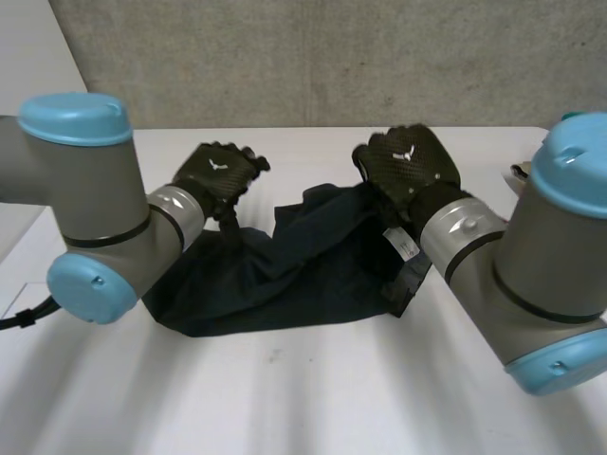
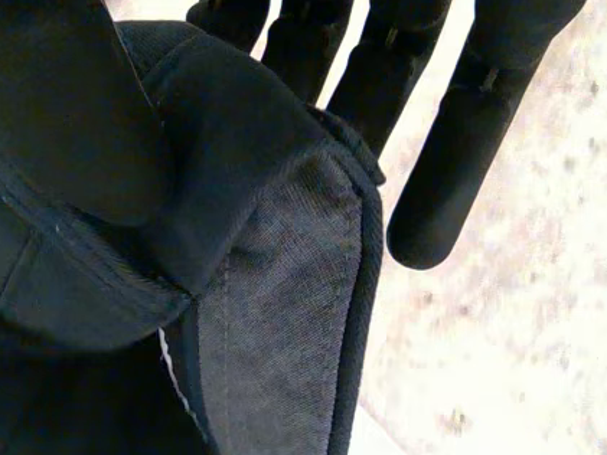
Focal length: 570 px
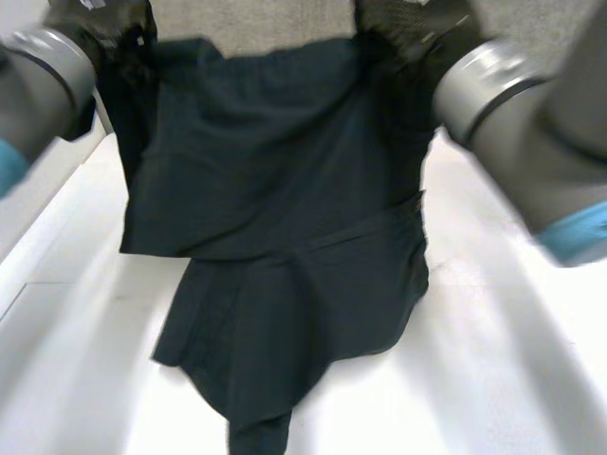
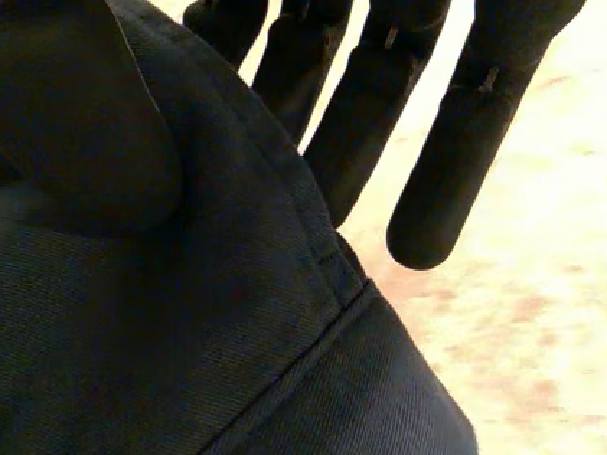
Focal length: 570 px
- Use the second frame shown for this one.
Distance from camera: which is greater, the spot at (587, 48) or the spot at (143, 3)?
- The spot at (143, 3)
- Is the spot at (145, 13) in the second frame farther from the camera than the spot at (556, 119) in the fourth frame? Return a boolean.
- True
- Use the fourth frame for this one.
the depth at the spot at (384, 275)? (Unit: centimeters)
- Around 63.5 centimeters
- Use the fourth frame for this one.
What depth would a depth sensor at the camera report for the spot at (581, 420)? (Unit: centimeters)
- Around 54.5 centimeters
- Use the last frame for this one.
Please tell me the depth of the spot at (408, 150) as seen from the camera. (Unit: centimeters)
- Around 64.7 centimeters
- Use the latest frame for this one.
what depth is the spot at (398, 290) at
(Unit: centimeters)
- Around 62.7 centimeters
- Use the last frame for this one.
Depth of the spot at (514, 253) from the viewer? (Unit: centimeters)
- Around 59.8 centimeters
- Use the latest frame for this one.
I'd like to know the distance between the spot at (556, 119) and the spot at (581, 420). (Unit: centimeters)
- Around 29.9 centimeters
